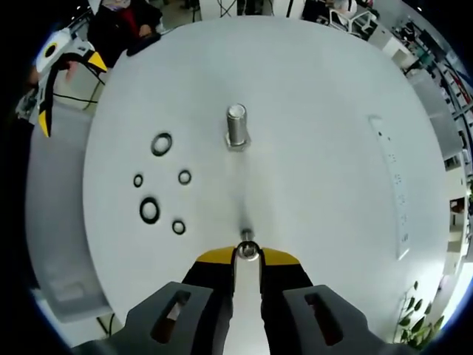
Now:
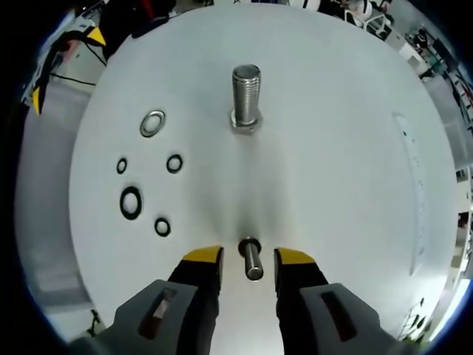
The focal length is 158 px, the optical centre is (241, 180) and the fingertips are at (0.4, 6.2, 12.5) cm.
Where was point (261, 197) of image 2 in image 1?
[255, 202]
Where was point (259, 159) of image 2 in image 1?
[250, 171]
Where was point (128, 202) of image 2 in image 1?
[147, 210]
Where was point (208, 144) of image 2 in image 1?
[210, 161]
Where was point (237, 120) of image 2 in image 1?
[231, 142]
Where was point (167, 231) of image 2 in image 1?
[183, 230]
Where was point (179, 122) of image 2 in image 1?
[185, 142]
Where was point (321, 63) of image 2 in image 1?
[302, 78]
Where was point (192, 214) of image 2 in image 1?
[202, 216]
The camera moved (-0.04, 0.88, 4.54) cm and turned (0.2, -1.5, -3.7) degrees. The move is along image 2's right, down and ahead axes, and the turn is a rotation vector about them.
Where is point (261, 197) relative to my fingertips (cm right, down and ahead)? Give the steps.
Same point in image 1: (255, 202)
Lens distortion: small
Corrected for the turn = (255, 202) rotated by (-0.2, 1.5, 3.7) degrees = (258, 204)
Shift in y = 204 - 197 = 7 px, too small to triangulate
Depth by eye: about 13.5 cm
Right of the camera = (x - centre x) * depth / focal length = (261 - 241) * 13.5 / 158 = 1.7 cm
Down from the camera = (y - centre y) * depth / focal length = (197 - 180) * 13.5 / 158 = 1.5 cm
Offset = (right, down, depth) - fingertips = (1.7, 1.5, 13.5) - (0.4, 6.2, 12.5) = (1.3, -4.7, 1.0) cm
Would closing now pinch that exact spot? no
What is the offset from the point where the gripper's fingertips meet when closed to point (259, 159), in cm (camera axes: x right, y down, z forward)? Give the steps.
Same point in image 1: (250, 171)
Lens distortion: small
Corrected for the turn = (250, 171) rotated by (-0.2, 1.5, 3.7) degrees = (255, 172)
Shift in y = 172 - 159 = 13 px
Pixels from centre = 172 - 180 = -8 px
Depth = (focal length * move down - pixels from centre * move ahead) / shift = (158 * 0.88 - (-8) * 4.54) / 13 = (139.04 - (-36.32)) / 13 = 175.36 / 13 = 13.5 cm
Right of the camera = (x - centre x) * depth / focal length = (259 - 241) * 13.5 / 158 = 1.5 cm
Down from the camera = (y - centre y) * depth / focal length = (159 - 180) * 13.5 / 158 = -1.8 cm
Offset = (right, down, depth) - fingertips = (1.5, -1.8, 13.5) - (0.4, 6.2, 12.5) = (1.1, -8.0, 1.0) cm
Would closing now pinch that exact spot? no
